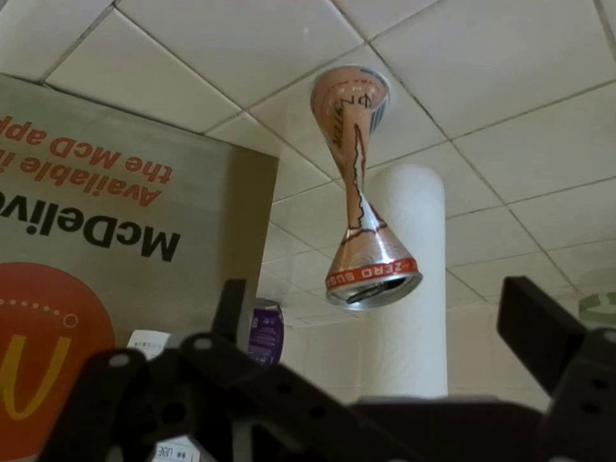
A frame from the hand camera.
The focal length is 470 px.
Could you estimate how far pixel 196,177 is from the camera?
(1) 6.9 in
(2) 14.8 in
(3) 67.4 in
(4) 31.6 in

(2) 14.8 in

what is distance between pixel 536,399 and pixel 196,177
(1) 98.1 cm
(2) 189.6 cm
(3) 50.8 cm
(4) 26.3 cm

(3) 50.8 cm

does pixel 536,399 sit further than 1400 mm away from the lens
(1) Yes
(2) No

(2) No

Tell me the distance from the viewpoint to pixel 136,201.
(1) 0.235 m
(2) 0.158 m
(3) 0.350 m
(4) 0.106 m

(3) 0.350 m

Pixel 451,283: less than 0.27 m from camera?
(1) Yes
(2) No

(2) No

